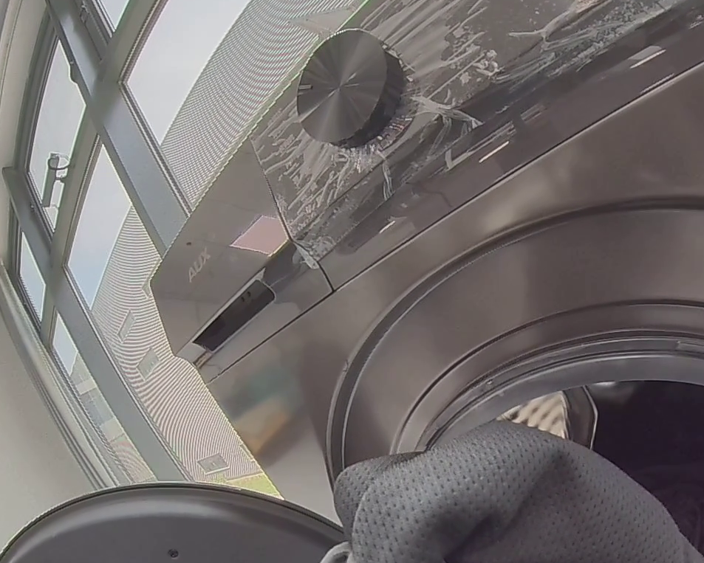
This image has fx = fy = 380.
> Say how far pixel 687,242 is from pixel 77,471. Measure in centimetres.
About 394 cm.
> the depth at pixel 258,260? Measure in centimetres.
About 25 cm.
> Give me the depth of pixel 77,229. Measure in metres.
About 2.02 m.
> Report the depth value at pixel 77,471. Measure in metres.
About 2.66 m.
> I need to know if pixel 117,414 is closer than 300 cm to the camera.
Yes.
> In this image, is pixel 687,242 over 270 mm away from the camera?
No.
